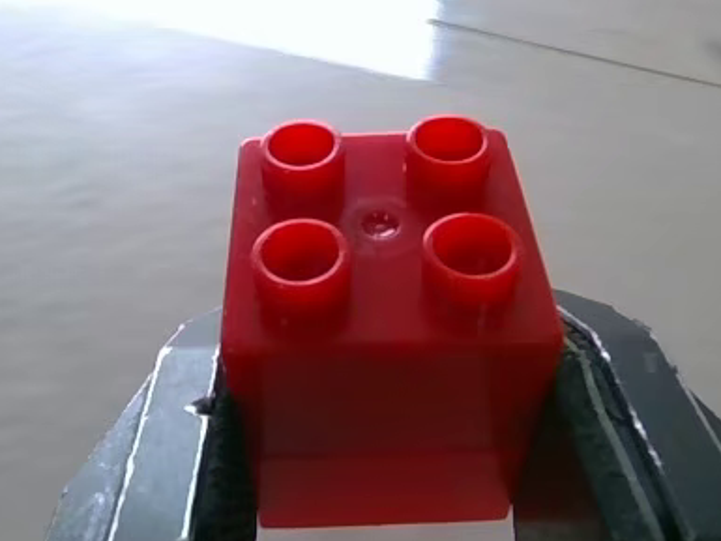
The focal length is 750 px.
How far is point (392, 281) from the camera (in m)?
0.074
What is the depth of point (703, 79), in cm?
21.1
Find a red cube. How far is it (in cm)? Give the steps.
Position in the image: (382, 332)
Endpoints: (224, 328), (559, 315)
Size in the image = sqrt((559 - 224)**2 + (328 - 315)**2) = 335 px
Real size ~ 3.2 cm
Distance from the camera = focal length * real size / size in the image = 750 * 3.2 / 335 = 7.2 cm
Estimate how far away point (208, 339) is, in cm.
7.9
